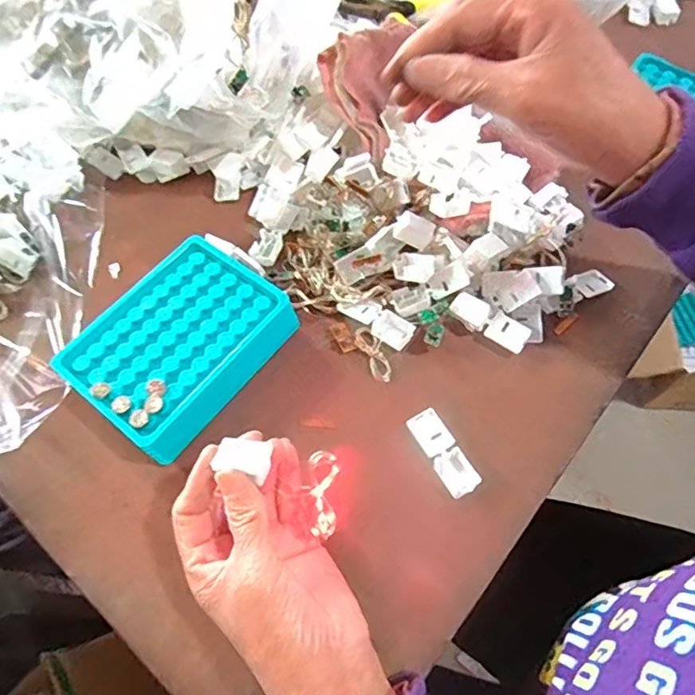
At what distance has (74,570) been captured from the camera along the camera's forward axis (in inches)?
13.01

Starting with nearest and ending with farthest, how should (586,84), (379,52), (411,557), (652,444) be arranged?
(586,84) < (411,557) < (379,52) < (652,444)

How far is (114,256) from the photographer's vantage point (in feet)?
1.435

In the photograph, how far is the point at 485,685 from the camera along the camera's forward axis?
499 millimetres

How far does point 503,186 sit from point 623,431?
2.901 ft

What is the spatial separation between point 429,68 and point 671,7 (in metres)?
0.441

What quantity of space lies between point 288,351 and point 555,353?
18.5 cm

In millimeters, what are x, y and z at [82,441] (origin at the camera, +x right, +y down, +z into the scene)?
(-177, 63, 369)

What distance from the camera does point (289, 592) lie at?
0.261 metres

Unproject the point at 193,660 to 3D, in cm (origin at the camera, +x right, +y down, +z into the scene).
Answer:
(-8.5, 17.2, 30.3)

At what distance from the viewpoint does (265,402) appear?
14.73 inches

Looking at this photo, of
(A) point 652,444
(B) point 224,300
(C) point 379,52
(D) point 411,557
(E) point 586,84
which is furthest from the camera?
(A) point 652,444

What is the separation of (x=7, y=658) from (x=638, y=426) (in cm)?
112.4

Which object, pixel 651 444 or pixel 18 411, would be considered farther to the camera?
pixel 651 444

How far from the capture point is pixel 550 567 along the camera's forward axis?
533 mm

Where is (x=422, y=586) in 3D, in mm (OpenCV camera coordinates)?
(43, 136, 315)

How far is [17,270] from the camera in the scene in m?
0.430

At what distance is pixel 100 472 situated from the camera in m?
0.359

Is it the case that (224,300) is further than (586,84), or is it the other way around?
(224,300)

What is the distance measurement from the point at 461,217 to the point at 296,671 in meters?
0.300

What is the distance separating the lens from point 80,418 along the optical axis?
1.229 feet

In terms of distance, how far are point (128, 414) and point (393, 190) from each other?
9.46 inches

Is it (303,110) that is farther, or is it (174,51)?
(303,110)
